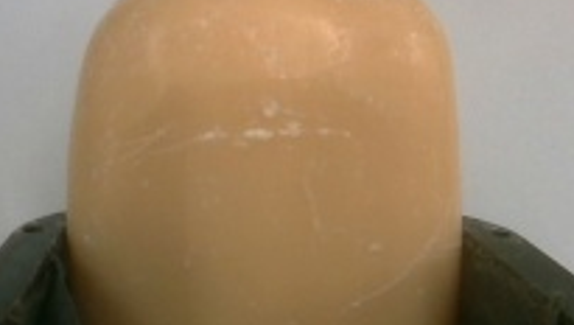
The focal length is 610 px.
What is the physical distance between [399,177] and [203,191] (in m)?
0.03

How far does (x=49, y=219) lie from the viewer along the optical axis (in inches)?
3.90

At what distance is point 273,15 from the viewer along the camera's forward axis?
80 millimetres

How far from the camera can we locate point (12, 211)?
0.17 metres

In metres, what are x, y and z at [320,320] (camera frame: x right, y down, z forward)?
(0.004, 0.021, 0.081)

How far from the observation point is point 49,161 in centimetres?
16.7

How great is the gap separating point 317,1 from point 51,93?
10.6 centimetres

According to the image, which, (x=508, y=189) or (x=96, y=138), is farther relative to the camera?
(x=508, y=189)

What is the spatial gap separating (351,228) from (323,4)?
0.03 m

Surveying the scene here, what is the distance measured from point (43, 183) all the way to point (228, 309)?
0.356 ft

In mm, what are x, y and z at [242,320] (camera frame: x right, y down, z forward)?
(-6, 21, 79)

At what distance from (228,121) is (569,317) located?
4.6cm

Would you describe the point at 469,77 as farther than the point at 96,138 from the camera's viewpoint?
Yes

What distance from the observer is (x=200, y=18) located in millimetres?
80

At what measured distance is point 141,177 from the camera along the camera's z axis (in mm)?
79

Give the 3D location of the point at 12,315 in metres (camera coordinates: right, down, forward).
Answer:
(-0.032, 0.018, 0.066)

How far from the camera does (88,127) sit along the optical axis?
84 mm

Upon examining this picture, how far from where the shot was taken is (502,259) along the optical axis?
0.09m

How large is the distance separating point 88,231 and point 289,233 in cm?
2.9

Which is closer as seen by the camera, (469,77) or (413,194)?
(413,194)

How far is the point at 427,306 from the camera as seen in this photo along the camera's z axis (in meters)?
0.09
